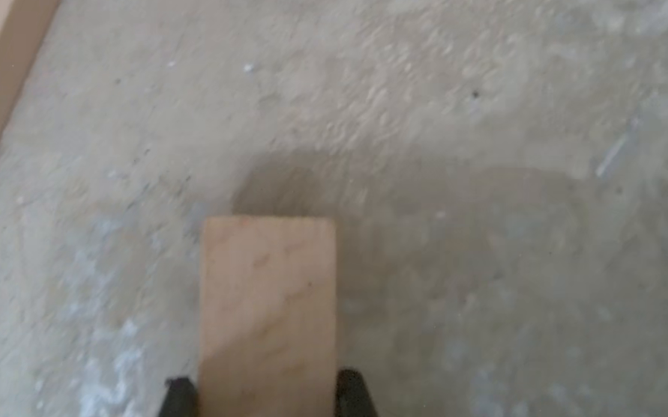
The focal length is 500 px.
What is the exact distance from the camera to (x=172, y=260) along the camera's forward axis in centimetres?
11.1

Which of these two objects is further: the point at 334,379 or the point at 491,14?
the point at 491,14

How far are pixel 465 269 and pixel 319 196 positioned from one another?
32 mm

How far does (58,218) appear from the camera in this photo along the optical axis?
0.111m

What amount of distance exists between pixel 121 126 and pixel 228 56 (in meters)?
0.029

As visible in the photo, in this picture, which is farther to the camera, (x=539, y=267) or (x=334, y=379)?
(x=539, y=267)

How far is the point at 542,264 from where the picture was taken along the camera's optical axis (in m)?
0.113

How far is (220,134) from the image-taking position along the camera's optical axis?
0.111 m

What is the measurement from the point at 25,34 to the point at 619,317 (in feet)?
0.452

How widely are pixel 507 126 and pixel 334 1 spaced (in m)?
0.045

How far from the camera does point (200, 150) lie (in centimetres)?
11.1

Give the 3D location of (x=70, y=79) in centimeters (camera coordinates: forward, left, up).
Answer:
(11.1, 6.3, 2.9)

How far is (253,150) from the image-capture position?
0.112m

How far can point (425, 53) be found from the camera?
0.369 feet

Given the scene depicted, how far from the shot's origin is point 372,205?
0.112m

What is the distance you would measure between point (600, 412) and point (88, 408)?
0.103 m

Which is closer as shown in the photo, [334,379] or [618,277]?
[334,379]

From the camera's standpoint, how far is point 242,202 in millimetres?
111

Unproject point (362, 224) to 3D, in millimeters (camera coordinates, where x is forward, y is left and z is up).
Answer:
(112, -5, -3)

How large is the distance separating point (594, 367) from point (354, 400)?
5.0cm

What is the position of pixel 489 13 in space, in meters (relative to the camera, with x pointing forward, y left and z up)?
(0.113, -0.033, 0.040)
